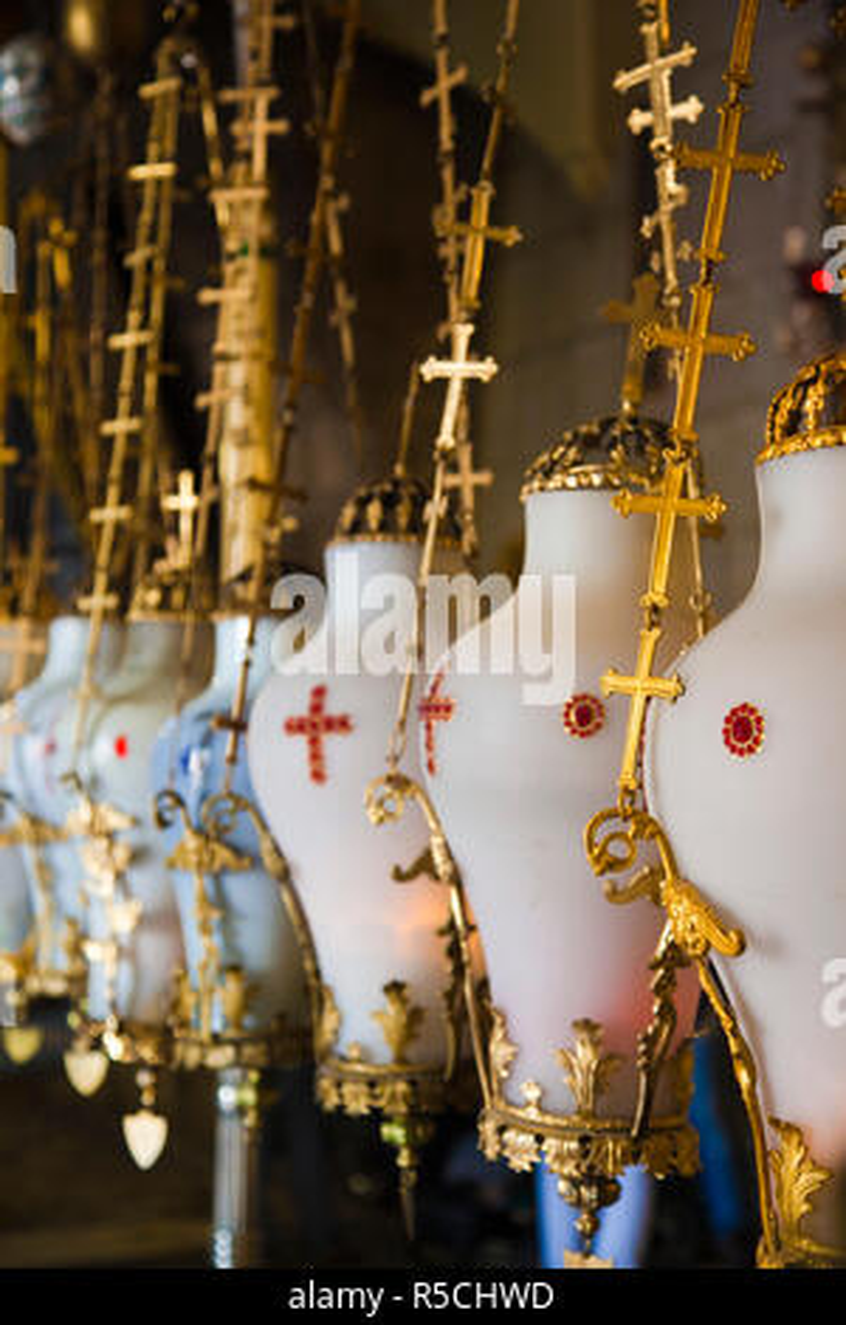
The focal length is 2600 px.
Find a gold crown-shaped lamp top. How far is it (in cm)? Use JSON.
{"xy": [602, 458], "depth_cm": 146.4}
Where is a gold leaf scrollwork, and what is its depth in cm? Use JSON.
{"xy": [793, 1179], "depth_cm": 121.7}
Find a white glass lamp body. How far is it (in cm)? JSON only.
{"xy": [551, 802], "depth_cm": 140.0}
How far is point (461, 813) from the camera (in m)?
1.436
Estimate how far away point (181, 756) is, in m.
1.816
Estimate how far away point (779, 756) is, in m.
1.185
